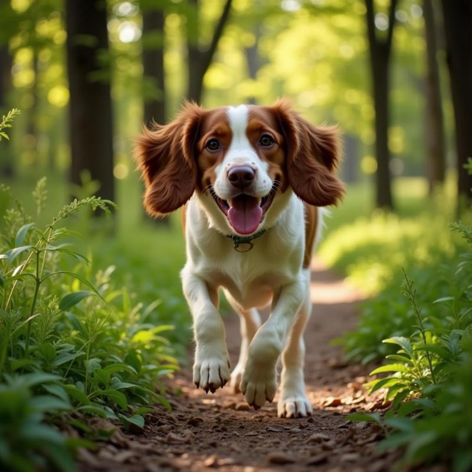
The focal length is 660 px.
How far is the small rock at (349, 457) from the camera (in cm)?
258.9
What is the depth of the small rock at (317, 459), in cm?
263.3
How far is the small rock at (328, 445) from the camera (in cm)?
285.0
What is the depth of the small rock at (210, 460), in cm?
265.0
